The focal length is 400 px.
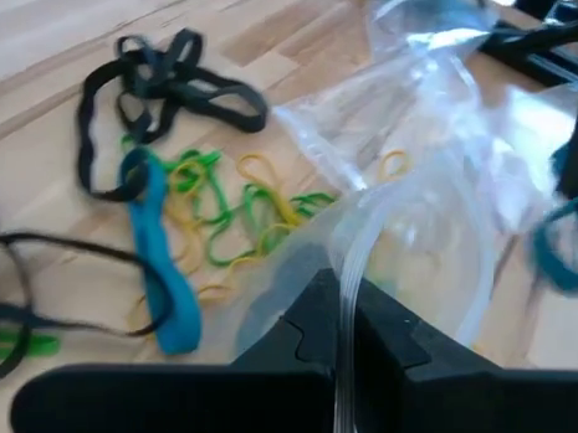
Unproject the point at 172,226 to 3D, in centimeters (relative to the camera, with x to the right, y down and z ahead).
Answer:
(-8.9, 0.8, 30.6)

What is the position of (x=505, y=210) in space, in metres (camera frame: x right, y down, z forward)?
(0.208, -0.006, 0.384)

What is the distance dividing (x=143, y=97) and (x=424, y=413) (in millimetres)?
359

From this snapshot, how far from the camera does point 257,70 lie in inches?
17.28

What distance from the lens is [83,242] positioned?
0.889 feet

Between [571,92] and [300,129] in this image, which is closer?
[300,129]

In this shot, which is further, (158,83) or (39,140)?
(158,83)

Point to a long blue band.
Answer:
(163, 272)

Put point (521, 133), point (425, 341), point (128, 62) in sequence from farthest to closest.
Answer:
point (521, 133), point (128, 62), point (425, 341)

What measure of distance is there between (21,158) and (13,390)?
18.1cm

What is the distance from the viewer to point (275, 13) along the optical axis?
0.517 m

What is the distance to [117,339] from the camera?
0.830 feet

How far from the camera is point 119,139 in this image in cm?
34.6

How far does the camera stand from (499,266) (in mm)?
345

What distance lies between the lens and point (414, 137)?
0.423 meters

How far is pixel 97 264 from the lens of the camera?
279 millimetres

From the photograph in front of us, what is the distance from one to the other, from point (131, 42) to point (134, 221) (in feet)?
0.764

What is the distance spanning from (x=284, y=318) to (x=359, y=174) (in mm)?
315
